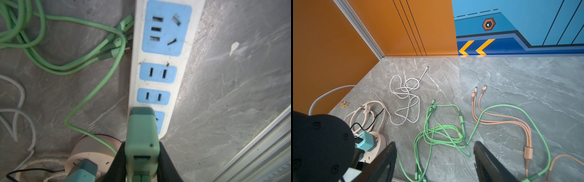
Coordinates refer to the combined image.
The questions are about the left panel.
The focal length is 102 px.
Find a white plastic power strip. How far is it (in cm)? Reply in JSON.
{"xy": [157, 86], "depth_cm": 9.4}
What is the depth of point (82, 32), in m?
0.108
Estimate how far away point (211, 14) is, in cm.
10.1
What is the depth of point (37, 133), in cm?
17.0
